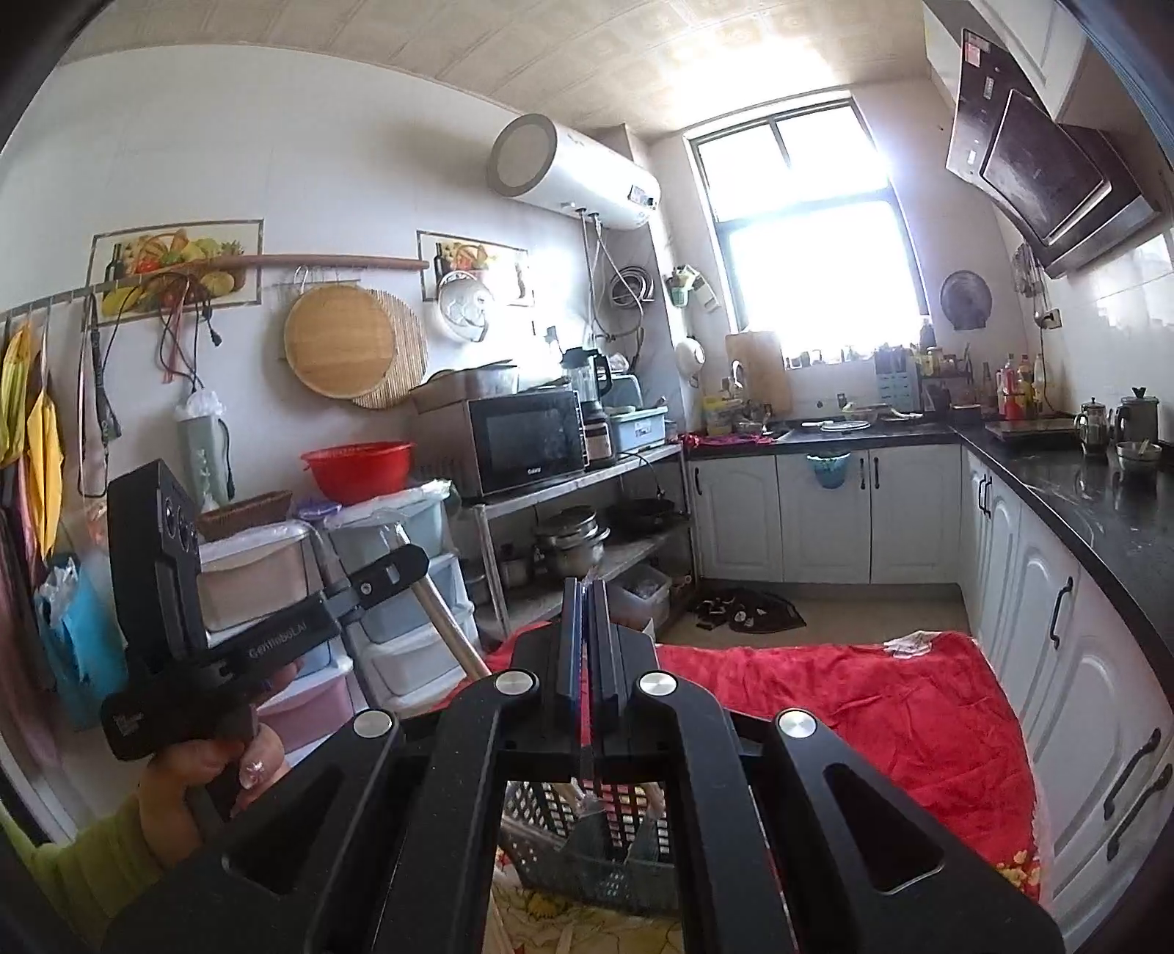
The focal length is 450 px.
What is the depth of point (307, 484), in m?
1.111
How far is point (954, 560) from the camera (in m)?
1.365
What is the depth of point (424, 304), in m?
1.436
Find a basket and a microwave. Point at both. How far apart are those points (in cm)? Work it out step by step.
Basket: pixel (572, 862), depth ≈ 25.1 cm
Microwave: pixel (491, 445), depth ≈ 119.4 cm
Difference in the image plane ≈ 45.4 cm
Depth difference = 119.4 − 25.1 = 94.3 cm
Total distance = √(difference in the image plane² + depth difference²) = √(45.4² + 94.3²) = 104.7 cm
